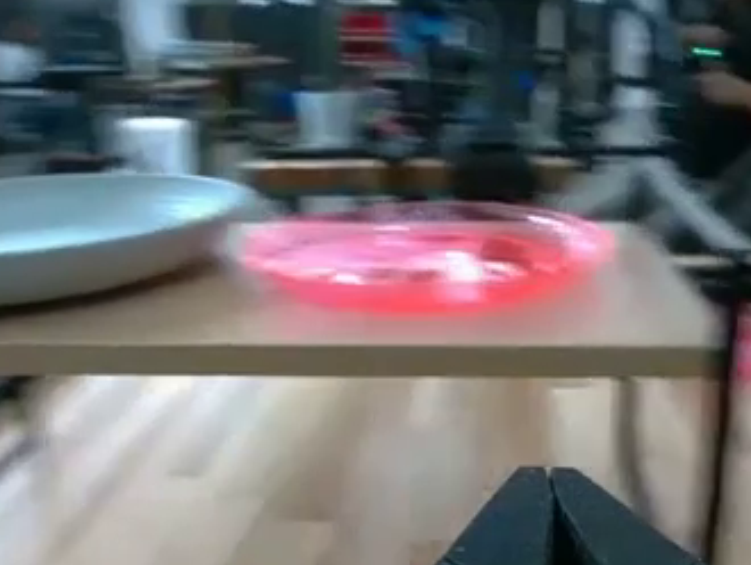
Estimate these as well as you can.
### What's the straight-line gap from fingertip to the pink plate seen at <424, 256>?
a) 4 inches
b) 9 inches
b) 9 inches

